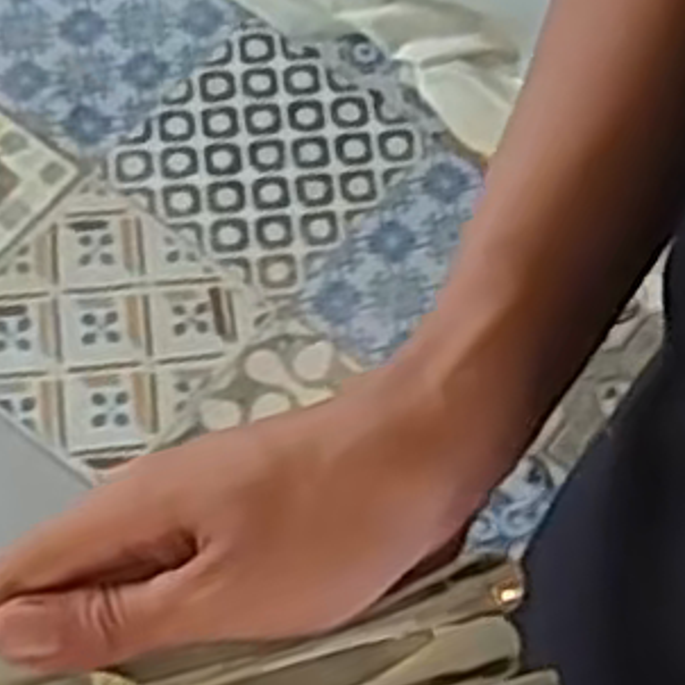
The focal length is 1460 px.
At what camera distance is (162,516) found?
0.408 metres

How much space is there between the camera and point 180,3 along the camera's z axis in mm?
1933

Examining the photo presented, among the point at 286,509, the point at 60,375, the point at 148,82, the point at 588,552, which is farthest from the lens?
the point at 148,82

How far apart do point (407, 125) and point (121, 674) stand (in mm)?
1474

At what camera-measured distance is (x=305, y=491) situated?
1.298ft

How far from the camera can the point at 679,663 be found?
1.714 feet

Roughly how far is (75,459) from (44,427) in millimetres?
56

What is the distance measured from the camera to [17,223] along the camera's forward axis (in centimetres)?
178.7

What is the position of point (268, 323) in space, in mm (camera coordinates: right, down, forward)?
(-86, -22, 1730)

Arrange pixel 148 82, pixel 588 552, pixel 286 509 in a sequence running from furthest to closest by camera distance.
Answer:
pixel 148 82, pixel 588 552, pixel 286 509

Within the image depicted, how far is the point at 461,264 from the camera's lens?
427 mm

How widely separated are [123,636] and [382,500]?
8.1 centimetres

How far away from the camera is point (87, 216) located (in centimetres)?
179.4

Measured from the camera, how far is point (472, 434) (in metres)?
0.408

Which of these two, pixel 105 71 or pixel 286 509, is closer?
pixel 286 509

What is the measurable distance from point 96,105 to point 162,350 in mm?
354

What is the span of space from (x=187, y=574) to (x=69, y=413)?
1.295 metres

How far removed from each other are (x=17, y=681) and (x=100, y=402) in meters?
1.272

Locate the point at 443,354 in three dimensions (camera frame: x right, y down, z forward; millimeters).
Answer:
(29, 4, 414)

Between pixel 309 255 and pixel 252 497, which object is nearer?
pixel 252 497

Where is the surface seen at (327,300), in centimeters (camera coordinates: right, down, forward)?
(-1.7, -5.0, 174.1)

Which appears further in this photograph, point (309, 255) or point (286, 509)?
point (309, 255)

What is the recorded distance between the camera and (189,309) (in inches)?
68.29
